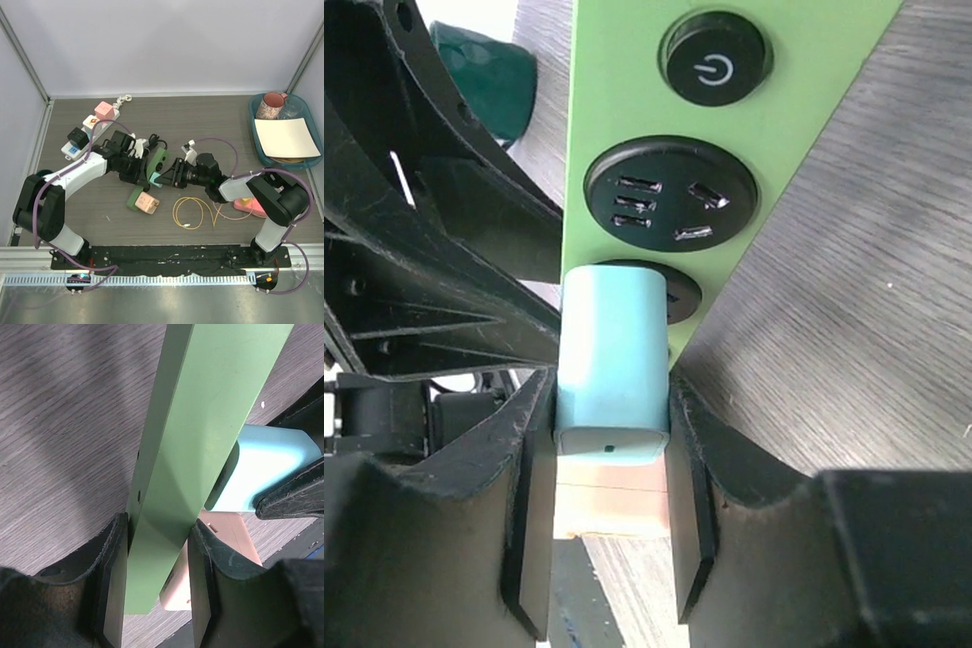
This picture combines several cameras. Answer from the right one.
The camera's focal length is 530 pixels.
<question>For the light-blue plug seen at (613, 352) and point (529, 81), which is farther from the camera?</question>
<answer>point (529, 81)</answer>
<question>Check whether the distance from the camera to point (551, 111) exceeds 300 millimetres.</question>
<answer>yes</answer>
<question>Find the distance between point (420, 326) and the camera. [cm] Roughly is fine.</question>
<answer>16</answer>
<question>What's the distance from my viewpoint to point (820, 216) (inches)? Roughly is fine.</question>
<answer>7</answer>
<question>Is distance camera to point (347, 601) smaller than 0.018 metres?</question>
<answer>no</answer>
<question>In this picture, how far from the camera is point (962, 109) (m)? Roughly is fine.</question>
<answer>0.15</answer>
